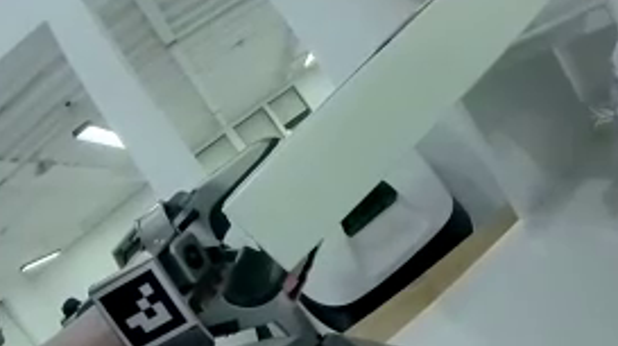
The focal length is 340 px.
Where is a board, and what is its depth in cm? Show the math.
Pixel: (413, 68)
Opposite edges: (373, 54), (439, 119)
Span in pixels = √((439 − 373)² + (119 − 54)²) = 93 px
Real span ≈ 5.9 cm
Distance = focal length × real span / span in pixels = 340 × 5.9 / 93 = 21.6 cm
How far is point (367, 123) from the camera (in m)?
0.210
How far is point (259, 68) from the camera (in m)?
3.734
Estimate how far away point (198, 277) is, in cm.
21.7
